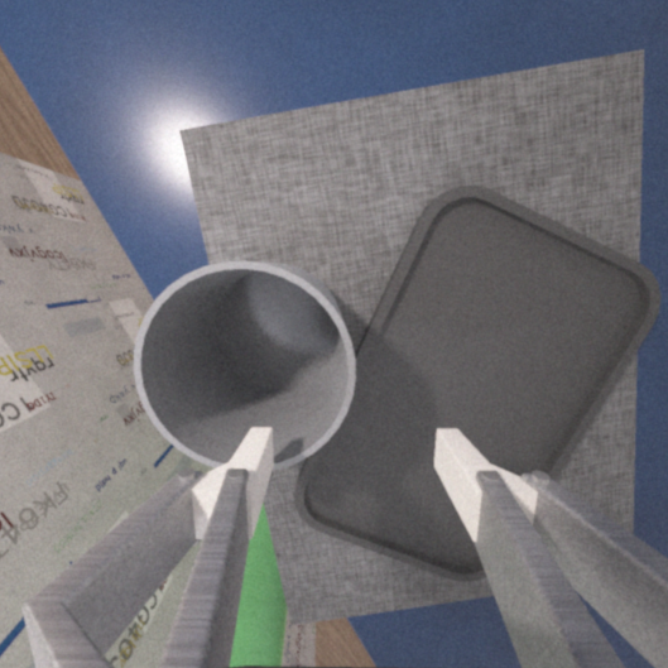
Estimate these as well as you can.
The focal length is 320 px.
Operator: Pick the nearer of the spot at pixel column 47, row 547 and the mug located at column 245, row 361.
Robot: The mug located at column 245, row 361.
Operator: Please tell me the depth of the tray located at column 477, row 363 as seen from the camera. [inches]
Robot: Approximately 9.3 inches.
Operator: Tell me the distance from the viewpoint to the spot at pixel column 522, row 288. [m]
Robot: Approximately 0.226 meters.
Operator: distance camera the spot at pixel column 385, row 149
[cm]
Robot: Approximately 20.8 centimeters.
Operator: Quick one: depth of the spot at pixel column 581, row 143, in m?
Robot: Approximately 0.211 meters.
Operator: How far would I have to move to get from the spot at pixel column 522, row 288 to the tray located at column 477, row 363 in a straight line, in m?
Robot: Approximately 0.059 meters.
